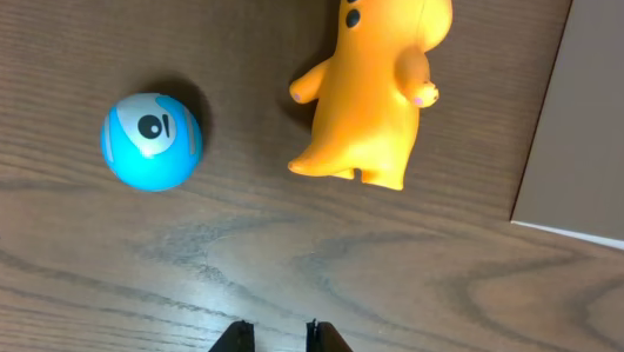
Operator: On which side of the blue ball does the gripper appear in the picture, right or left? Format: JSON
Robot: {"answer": "right"}
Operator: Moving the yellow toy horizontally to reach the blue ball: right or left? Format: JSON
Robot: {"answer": "left"}
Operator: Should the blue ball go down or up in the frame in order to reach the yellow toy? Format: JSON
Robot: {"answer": "up"}
